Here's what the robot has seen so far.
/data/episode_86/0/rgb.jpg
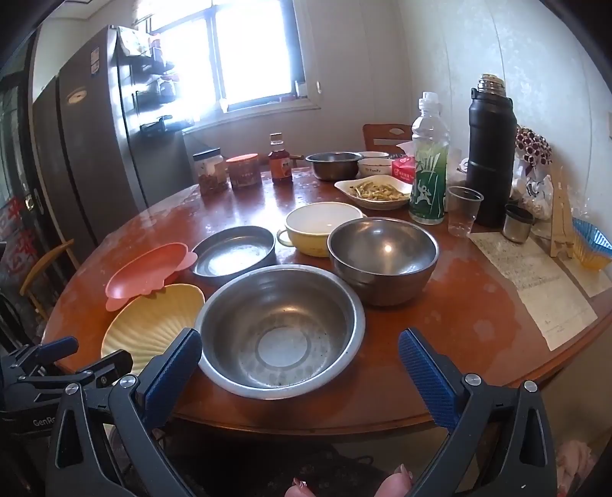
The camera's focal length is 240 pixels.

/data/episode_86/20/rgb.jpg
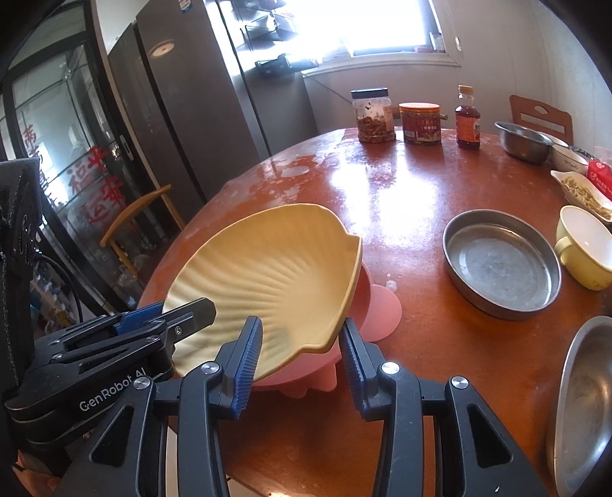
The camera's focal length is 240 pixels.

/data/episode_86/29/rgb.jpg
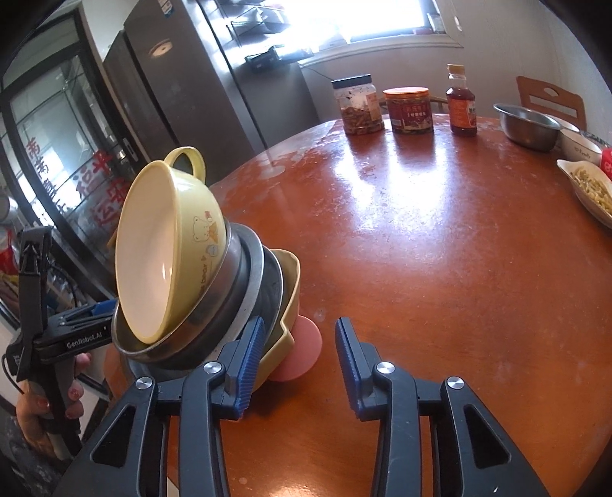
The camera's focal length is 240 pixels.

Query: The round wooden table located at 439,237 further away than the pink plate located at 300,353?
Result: Yes.
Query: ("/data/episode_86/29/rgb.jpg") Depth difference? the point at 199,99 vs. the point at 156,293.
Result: 23.6 inches.
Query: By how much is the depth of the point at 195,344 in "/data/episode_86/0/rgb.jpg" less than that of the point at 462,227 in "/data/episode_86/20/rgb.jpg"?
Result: 4.4 inches.
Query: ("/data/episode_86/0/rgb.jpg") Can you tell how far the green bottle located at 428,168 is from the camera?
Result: 12.7 inches.
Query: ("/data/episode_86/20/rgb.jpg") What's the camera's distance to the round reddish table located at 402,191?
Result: 12.3 inches.
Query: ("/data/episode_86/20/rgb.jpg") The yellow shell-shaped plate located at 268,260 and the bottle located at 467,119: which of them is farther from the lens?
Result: The bottle.
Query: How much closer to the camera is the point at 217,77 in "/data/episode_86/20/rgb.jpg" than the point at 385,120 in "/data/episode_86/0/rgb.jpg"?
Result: 23.7 inches.
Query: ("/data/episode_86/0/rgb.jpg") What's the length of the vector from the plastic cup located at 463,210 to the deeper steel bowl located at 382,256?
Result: 7.2 inches.
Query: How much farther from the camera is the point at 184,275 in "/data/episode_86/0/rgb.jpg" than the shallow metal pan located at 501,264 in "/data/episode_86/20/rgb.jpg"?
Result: 6.3 inches.
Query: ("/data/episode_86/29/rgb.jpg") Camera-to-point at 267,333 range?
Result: 4.9 inches.
